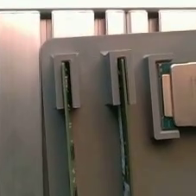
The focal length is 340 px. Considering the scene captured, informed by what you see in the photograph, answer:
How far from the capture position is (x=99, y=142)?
24.2 cm

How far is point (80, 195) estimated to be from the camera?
0.240 m

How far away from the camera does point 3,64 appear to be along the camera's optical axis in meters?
0.242

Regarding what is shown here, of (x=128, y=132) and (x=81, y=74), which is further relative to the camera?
(x=81, y=74)

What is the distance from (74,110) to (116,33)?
0.065 meters

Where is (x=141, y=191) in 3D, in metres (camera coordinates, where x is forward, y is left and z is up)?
(0.246, -0.030, -0.065)

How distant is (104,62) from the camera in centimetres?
24.1

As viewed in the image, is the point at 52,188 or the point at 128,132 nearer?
the point at 128,132

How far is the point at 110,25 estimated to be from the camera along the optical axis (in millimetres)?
252

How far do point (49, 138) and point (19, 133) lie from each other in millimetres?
22

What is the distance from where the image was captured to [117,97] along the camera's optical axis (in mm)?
222

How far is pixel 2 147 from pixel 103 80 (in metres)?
0.087

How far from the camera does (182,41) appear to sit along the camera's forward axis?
0.824 feet

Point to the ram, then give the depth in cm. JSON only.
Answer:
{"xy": [70, 136], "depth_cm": 22.2}

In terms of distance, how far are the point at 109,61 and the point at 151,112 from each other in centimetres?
5.1

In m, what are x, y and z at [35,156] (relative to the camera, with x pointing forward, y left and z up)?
(0.244, 0.045, -0.042)

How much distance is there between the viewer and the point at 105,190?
24.2 cm
